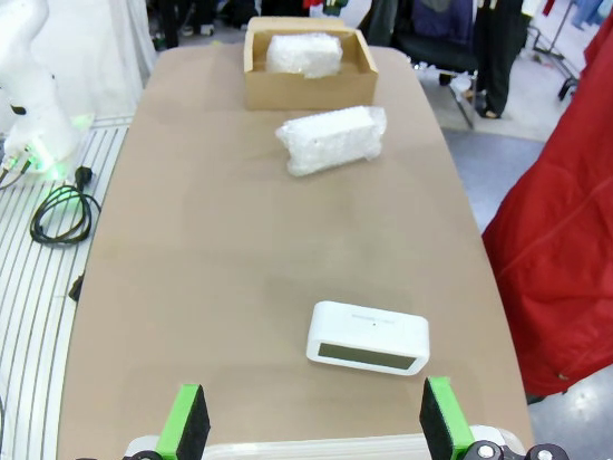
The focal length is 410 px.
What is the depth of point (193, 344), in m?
0.485
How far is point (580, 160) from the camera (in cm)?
45.9
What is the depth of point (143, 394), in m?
0.446
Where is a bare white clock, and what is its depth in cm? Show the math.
Pixel: (369, 336)
Edge pixels: (310, 329), (429, 349)
Apparent size = sqrt((429 - 310)**2 + (349 - 329)**2) = 121 px
Actual size ~ 13.4 cm
Distance from the camera = focal length * actual size / apparent size = 410 * 13.4 / 121 = 45.4 cm
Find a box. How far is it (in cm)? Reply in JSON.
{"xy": [308, 78], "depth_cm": 67.1}
